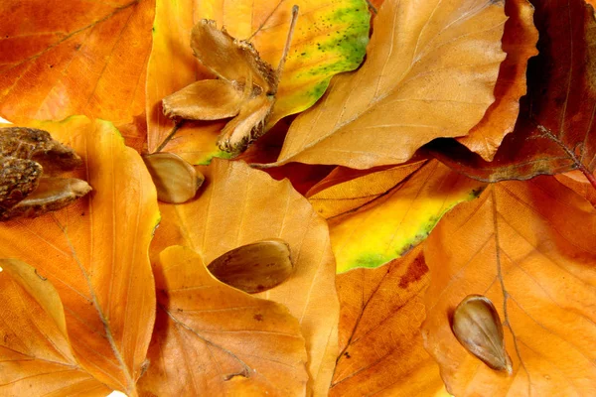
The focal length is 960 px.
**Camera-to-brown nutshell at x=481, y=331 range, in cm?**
18.1

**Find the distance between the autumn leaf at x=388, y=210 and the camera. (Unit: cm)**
17.8

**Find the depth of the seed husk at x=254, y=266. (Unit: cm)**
17.4

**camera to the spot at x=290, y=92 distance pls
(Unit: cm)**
18.0

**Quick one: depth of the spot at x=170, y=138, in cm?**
18.5

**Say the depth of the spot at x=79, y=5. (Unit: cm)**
19.5

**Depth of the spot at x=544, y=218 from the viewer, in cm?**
18.3

